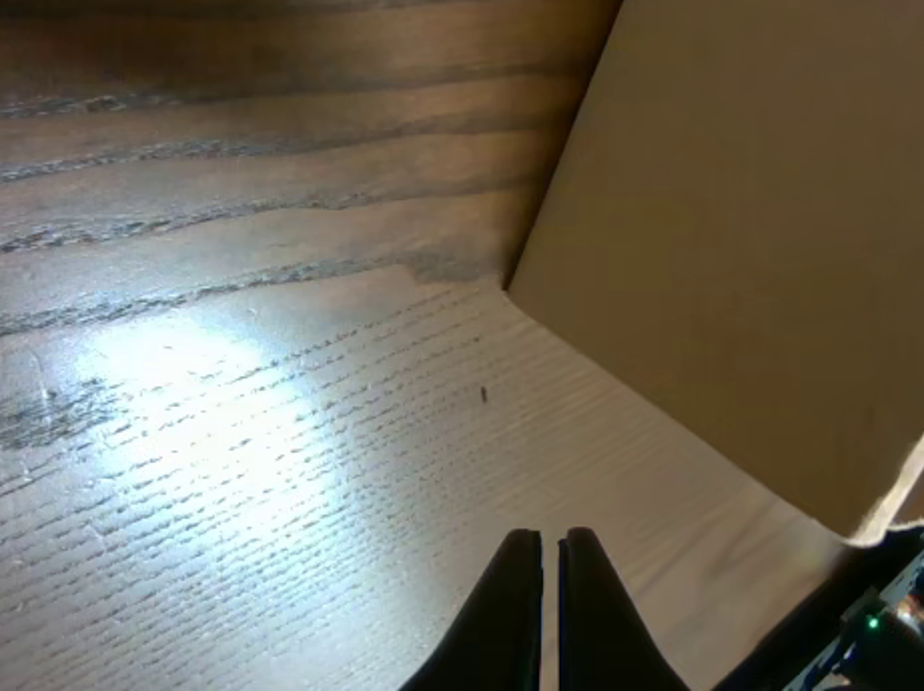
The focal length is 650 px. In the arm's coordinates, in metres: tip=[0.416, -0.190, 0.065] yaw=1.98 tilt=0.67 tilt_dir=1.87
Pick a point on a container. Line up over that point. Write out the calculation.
Container: pixel (804, 231)
Going straight down, the gripper lands at: (336, 347)
Error right in the image ≈ 0.061 m
Error up in the image ≈ 0.036 m
Image right, in the arm's axes = (cos(yaw), sin(yaw)) = (cos(1.98), sin(1.98)) = (-0.398, 0.917)
Image up, in the arm's axes = (-sin(yaw), cos(yaw)) = (-0.917, -0.398)
Move = error right · image right + error up · image up = 0.061 · (-0.398, 0.917) + 0.036 · (-0.917, -0.398) = (-0.057, 0.042) m
New position = tip + move = (0.416, -0.190) + (-0.057, 0.042) = (0.359, -0.148) m
Distance to move = √((-0.057)² + 0.042²) = 0.071 m
Lined up before the move (within 0.02 m)? 0.071 ≥ 0.02, so no
